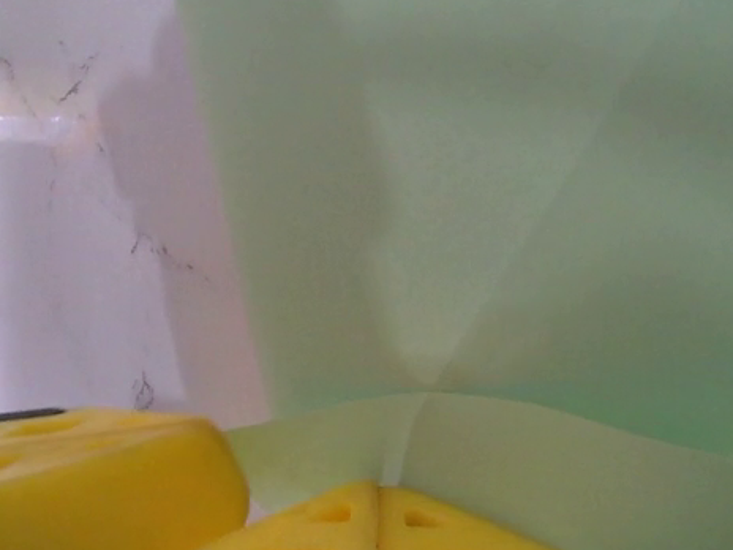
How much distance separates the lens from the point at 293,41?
0.290 ft

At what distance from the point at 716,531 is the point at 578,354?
0.022 metres

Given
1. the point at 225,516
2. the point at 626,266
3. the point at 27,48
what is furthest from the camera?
the point at 27,48

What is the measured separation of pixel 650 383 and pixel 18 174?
0.171 m

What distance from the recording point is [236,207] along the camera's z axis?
10.5 centimetres

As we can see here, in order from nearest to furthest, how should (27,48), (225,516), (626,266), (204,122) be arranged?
1. (626,266)
2. (225,516)
3. (204,122)
4. (27,48)

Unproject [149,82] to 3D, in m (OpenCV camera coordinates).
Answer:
(-0.041, -0.036, 0.117)

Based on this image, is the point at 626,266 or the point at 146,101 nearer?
the point at 626,266

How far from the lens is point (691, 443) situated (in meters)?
0.061

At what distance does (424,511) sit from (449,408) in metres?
0.014

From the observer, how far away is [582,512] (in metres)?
0.071

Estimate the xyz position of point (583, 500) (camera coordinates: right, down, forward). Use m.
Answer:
(0.025, 0.026, 0.070)

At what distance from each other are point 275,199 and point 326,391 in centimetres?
3.1

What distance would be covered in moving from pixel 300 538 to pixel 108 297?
0.095 metres

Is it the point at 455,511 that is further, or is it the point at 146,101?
the point at 146,101

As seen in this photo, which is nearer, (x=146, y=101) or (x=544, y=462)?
(x=544, y=462)

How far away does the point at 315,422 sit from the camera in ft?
0.334

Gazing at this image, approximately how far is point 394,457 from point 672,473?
0.039 meters

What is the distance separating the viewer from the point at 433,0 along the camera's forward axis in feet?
0.234

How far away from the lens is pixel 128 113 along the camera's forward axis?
0.124 meters

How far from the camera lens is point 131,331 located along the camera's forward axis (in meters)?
0.142

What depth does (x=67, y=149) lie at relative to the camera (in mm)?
147

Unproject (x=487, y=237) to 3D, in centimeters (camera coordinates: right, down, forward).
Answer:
(1.4, -0.4, 7.2)
